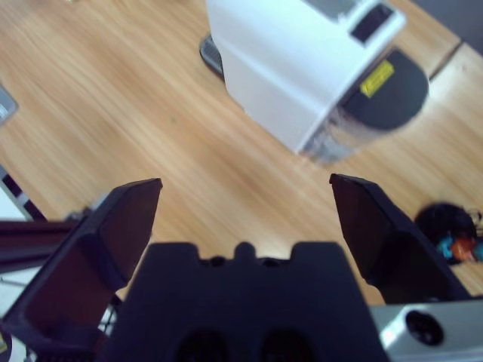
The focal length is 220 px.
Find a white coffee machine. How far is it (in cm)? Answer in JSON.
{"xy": [294, 61], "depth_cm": 23.1}
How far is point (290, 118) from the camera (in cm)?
31.3
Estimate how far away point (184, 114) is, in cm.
41.0
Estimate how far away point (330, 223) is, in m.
0.383
